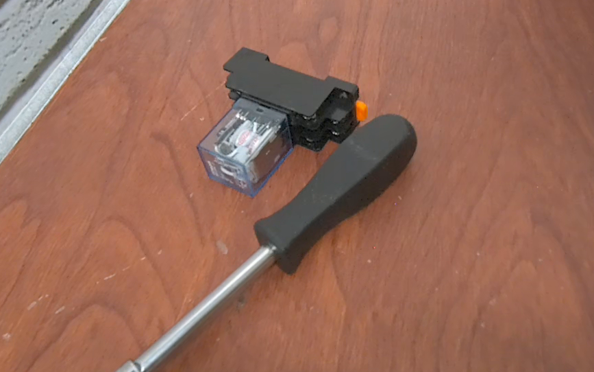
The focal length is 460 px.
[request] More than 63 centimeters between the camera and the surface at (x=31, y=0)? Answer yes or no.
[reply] No.
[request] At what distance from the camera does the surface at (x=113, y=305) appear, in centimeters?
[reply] The distance between the lens and the surface at (x=113, y=305) is 20.6 centimeters.
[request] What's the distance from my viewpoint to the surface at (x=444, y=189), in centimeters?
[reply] The camera sees the surface at (x=444, y=189) at a depth of 21.3 centimeters.
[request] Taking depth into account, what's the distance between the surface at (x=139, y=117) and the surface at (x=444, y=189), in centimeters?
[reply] distance from the surface at (x=139, y=117) to the surface at (x=444, y=189) is roughly 18.0 centimeters
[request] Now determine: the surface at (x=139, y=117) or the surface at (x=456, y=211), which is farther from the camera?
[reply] Looking at the surface at (x=139, y=117) and the surface at (x=456, y=211), the one further back is the surface at (x=139, y=117).
